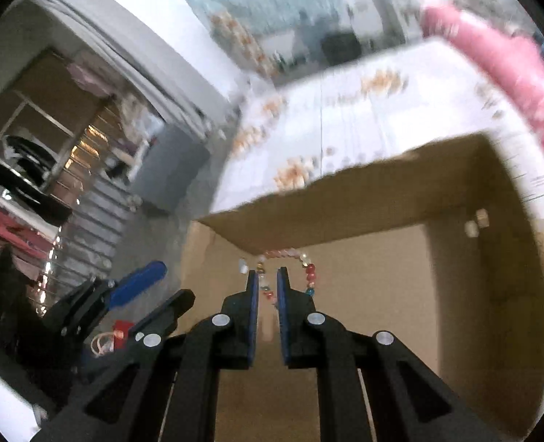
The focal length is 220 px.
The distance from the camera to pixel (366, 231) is 24 centimeters.
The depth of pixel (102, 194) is 191 centimeters.
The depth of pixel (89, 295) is 12 centimeters.
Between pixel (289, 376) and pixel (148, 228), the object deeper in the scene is pixel (148, 228).
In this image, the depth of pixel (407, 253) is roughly 20 centimeters.
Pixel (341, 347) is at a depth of 6 centimeters.
